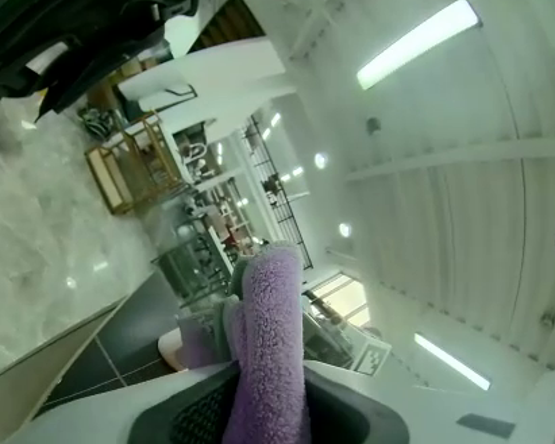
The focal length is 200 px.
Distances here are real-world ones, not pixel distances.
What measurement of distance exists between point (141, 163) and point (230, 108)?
1403 millimetres

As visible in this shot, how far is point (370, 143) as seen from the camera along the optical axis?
2.50m

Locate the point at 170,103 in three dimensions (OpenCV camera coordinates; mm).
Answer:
(-1477, -1777, 2622)

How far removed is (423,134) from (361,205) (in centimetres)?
150.3

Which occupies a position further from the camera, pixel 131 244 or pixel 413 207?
pixel 413 207

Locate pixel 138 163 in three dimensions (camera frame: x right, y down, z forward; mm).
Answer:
(-1372, -637, 1815)

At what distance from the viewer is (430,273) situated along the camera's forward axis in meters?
2.29

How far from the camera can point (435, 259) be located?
7.106 feet

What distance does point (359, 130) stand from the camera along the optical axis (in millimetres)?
2572

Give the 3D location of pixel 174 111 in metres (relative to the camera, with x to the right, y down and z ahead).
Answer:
(-1.183, -1.373, 2.211)

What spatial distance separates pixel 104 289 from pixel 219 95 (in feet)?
8.14

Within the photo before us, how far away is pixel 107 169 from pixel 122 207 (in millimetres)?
412

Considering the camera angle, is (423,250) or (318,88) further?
(318,88)

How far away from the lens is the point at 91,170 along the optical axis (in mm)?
1518

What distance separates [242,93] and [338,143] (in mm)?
1476

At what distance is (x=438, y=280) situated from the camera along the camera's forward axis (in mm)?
2183

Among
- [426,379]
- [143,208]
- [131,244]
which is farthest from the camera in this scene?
[426,379]

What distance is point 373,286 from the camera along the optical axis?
3338 millimetres

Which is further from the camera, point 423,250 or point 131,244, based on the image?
point 423,250

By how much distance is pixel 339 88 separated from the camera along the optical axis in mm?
2539

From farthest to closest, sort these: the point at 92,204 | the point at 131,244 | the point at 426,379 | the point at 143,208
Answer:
the point at 426,379
the point at 143,208
the point at 131,244
the point at 92,204

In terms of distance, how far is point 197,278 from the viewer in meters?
2.44

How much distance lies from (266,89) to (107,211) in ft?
7.87
